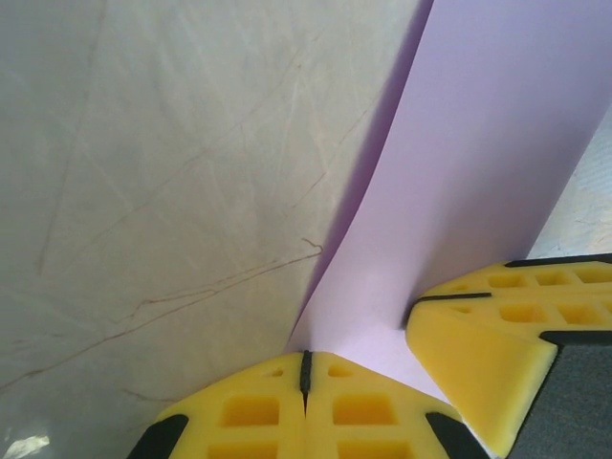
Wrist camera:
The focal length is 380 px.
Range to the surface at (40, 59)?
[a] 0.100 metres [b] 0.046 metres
[b]
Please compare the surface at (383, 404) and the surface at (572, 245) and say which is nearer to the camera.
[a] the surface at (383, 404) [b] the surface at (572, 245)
[a]
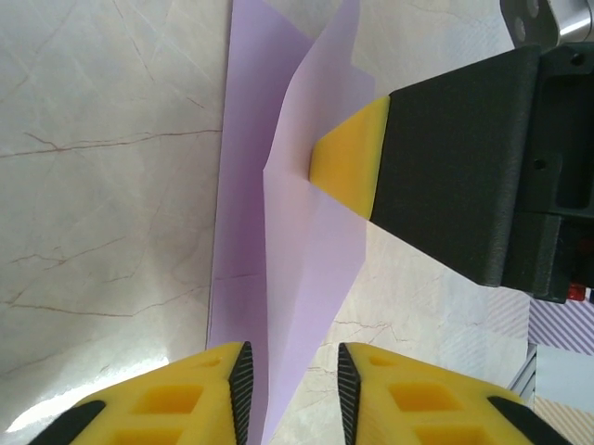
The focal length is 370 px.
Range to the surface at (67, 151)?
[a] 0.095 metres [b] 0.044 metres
[a]
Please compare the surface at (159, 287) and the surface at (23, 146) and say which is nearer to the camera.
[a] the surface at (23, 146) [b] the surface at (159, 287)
[a]
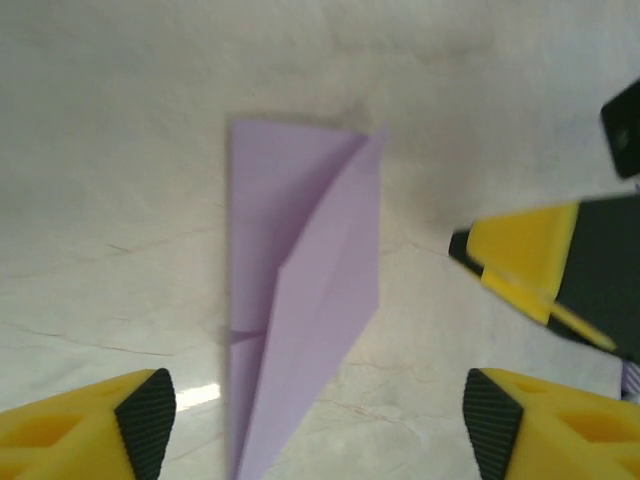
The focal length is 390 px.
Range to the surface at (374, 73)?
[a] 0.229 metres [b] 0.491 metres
[a]
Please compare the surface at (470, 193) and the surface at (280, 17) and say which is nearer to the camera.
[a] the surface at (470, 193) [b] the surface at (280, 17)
[b]
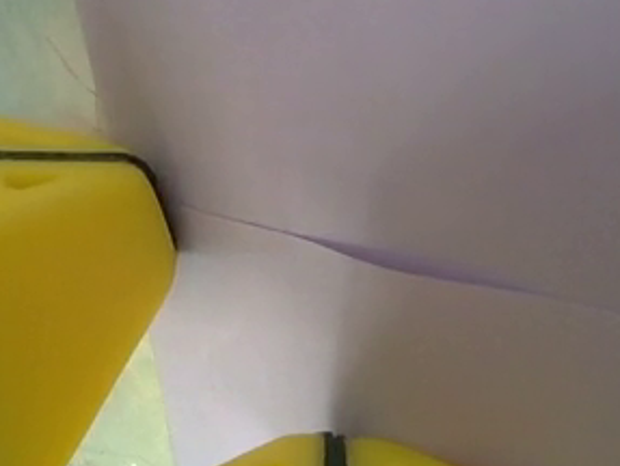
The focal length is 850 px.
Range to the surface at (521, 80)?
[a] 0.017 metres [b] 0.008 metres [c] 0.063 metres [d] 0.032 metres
[c]
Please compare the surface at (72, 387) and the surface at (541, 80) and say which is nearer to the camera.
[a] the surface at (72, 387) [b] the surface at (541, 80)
[b]
